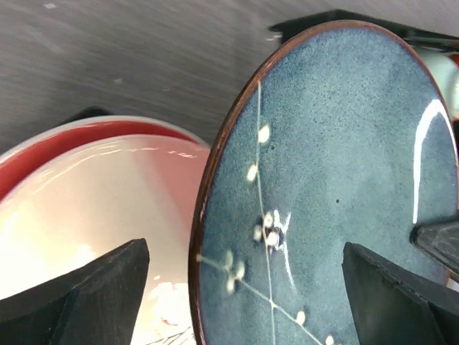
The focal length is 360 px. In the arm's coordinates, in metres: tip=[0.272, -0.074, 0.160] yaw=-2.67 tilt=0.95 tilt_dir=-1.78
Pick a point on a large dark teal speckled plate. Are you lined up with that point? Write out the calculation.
Large dark teal speckled plate: pixel (331, 166)
Where the gripper would land if it went straight down: (242, 244)
Error right in the picture: about 0.059 m
Error up in the picture: about 0.029 m
Picture right, in the arm's axes = (cos(yaw), sin(yaw)) = (cos(-2.67), sin(-2.67)) = (-0.891, -0.454)
Picture up, in the arm's axes = (-sin(yaw), cos(yaw)) = (0.454, -0.891)
Move = error right * picture right + error up * picture up = 0.059 * (-0.891, -0.454) + 0.029 * (0.454, -0.891) = (-0.039, -0.053) m
Goal = tip + move = (0.272, -0.074) + (-0.039, -0.053) = (0.233, -0.127) m
Distance to move = sqrt((-0.039)^2 + (-0.053)^2) = 0.066 m
Lined up (within 0.02 m)? 0.066 >= 0.02, so no
